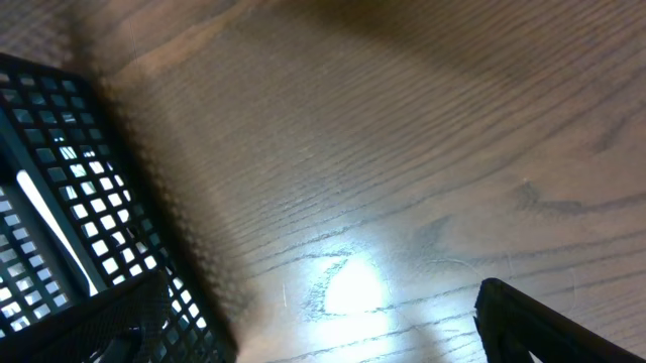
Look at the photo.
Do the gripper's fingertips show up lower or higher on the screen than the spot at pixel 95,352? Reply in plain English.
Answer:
The gripper's fingertips are higher in the picture.
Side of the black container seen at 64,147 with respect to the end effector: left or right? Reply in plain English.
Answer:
For the black container seen at 64,147, it's left.
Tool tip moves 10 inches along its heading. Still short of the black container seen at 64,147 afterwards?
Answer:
no
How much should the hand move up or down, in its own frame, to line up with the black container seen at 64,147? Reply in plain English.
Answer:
A correction of 0.3 inches up.
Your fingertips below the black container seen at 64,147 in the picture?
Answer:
Yes.
